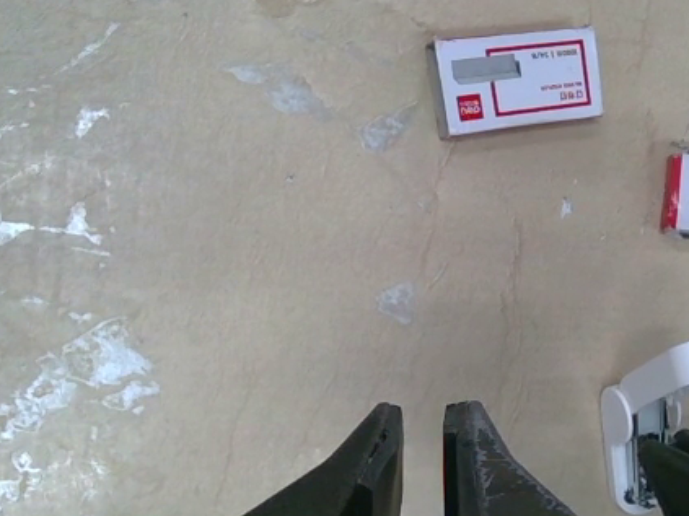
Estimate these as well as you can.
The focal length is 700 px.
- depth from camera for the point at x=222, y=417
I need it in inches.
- 11 inches
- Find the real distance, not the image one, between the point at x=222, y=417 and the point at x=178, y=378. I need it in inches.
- 1 inch
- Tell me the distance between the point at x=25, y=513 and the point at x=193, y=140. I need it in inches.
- 6 inches
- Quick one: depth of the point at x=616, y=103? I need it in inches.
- 12 inches
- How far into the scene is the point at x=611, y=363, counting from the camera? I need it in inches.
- 12 inches
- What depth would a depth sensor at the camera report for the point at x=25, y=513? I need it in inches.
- 11 inches
